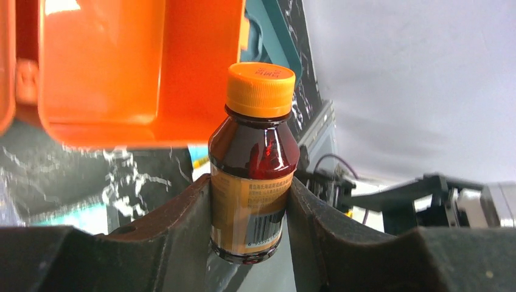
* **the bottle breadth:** 3.8 centimetres
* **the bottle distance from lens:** 10.8 centimetres
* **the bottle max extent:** 9.7 centimetres
